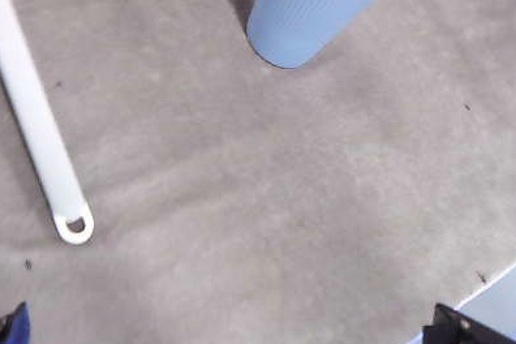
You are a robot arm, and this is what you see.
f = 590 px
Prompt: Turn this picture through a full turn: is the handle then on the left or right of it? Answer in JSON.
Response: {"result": "left"}

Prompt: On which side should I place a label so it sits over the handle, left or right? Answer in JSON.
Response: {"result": "left"}

